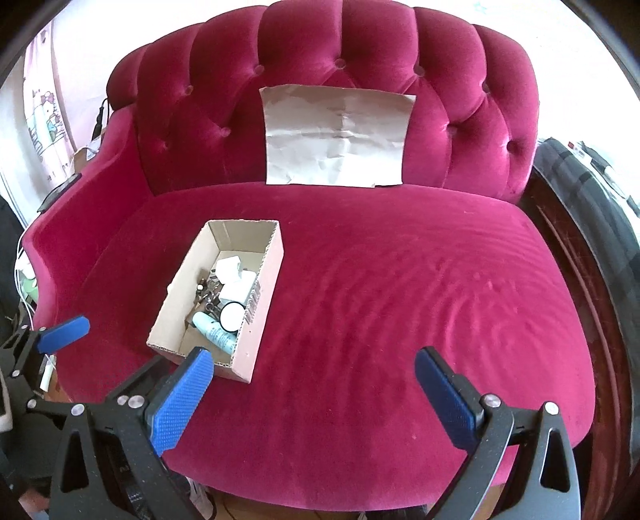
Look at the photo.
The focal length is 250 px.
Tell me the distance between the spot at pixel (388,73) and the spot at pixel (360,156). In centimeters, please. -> It's about 21.0 centimeters.
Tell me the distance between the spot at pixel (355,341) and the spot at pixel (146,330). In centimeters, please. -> It's about 31.5 centimeters.
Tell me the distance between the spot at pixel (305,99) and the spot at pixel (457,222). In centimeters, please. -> It's about 38.9 centimeters.
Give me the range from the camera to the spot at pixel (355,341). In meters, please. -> It's roughly 0.303 meters from the lens.
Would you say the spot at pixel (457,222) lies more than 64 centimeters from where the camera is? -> no
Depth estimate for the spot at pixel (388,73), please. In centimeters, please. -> 37.1 centimeters, roughly.
